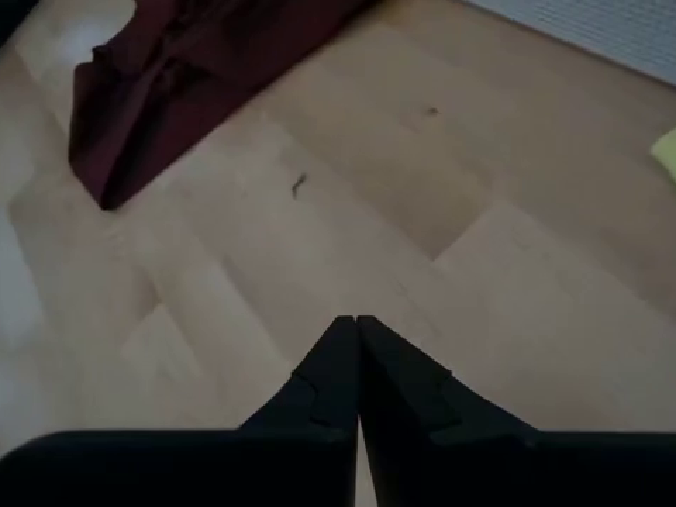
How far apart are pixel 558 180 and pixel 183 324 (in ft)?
0.694

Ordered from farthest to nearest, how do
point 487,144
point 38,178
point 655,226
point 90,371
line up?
point 38,178, point 90,371, point 487,144, point 655,226

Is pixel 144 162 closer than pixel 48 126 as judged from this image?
Yes

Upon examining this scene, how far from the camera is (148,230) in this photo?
0.305 metres

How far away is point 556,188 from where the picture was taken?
0.673ft

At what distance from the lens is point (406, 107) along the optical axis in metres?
0.250

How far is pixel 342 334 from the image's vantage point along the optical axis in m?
0.093

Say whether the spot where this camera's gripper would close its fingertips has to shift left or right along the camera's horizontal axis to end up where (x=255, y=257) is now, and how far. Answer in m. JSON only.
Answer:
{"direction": "left", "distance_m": 0.052}

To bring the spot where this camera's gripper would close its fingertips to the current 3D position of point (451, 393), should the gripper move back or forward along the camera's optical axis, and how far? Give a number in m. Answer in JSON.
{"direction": "back", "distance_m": 0.041}

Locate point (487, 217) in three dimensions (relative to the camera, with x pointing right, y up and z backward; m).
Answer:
(0.068, 0.016, -0.213)

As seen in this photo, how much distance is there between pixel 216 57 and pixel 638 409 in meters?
0.299

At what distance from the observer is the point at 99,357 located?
28.7cm

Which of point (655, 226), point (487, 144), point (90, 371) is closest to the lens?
point (655, 226)

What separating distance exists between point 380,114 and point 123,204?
0.197 metres

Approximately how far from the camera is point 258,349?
0.240m

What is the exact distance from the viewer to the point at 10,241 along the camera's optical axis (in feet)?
1.222

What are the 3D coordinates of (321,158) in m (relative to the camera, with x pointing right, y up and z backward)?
(-0.010, 0.055, -0.263)

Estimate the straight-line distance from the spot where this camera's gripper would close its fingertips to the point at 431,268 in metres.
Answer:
0.115

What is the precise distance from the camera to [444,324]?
206mm

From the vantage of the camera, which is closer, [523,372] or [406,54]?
[523,372]

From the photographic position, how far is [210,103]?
1.022 feet

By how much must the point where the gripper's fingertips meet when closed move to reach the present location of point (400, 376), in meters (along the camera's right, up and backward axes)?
(0.005, -0.001, 0.035)

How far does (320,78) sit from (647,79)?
168 millimetres

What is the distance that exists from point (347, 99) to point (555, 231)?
5.43 inches

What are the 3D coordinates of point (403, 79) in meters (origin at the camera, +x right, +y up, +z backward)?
(0.036, 0.097, -0.257)

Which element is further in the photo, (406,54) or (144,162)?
(144,162)

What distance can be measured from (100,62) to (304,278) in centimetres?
26.6
